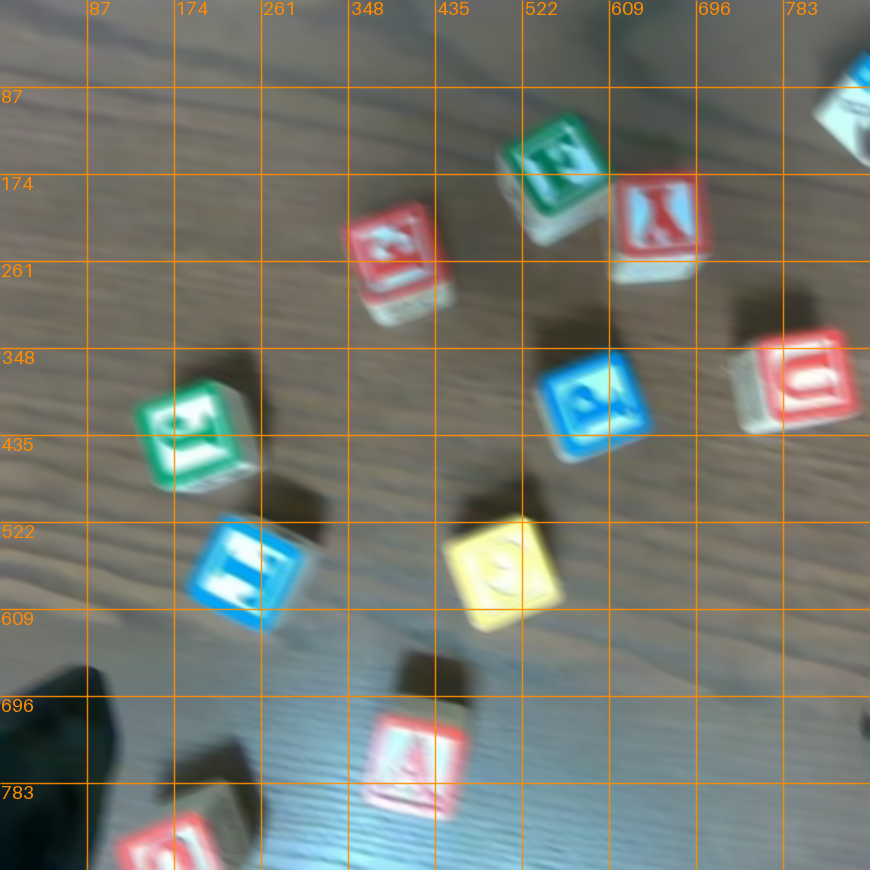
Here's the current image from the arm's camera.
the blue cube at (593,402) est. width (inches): 1.4
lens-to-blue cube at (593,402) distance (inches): 10.5
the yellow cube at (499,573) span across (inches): 1.2
